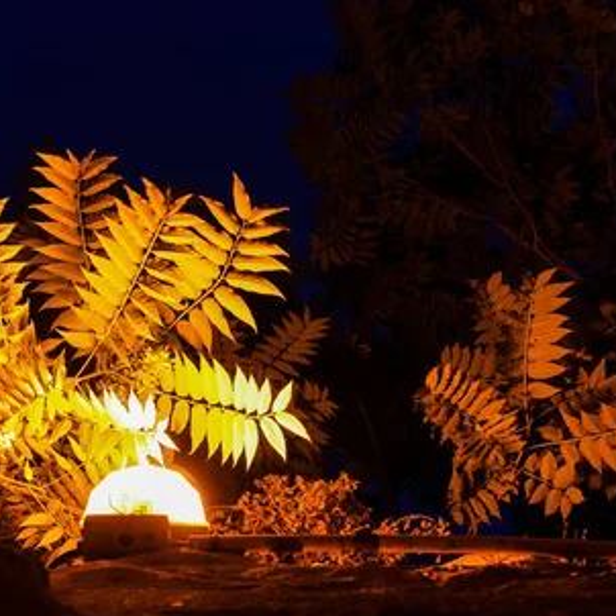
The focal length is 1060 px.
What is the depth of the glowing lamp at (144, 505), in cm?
301.8
